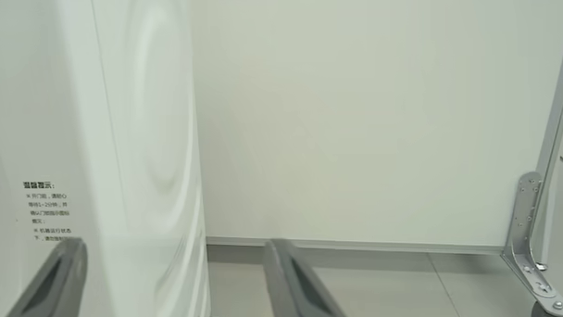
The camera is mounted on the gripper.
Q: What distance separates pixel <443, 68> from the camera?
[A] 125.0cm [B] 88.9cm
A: B
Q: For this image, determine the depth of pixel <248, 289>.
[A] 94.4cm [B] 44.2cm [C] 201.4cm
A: A
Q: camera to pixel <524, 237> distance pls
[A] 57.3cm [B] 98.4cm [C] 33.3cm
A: B
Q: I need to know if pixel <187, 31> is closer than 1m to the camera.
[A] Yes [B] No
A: A
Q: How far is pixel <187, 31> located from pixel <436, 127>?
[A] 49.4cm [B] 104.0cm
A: A
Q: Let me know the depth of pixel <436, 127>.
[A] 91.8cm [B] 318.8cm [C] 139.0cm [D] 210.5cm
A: A
